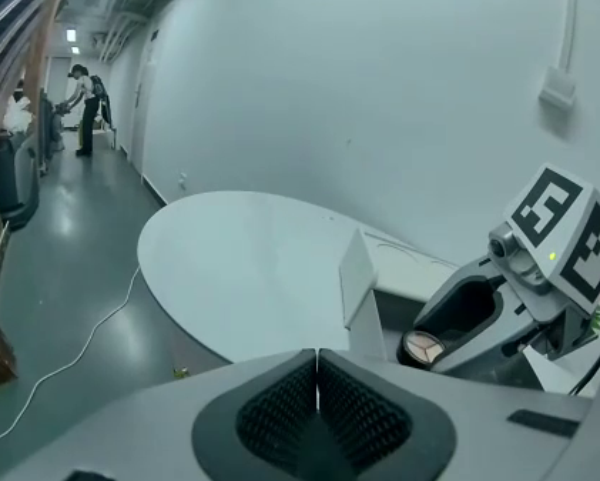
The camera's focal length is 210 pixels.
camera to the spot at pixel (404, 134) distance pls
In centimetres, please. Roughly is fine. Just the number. 56
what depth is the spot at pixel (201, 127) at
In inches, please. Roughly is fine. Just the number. 48
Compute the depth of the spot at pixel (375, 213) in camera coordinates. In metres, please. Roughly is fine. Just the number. 0.66
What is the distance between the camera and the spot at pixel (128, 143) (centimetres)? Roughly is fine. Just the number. 253
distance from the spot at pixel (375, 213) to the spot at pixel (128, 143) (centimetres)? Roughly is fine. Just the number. 355
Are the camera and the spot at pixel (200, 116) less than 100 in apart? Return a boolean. True
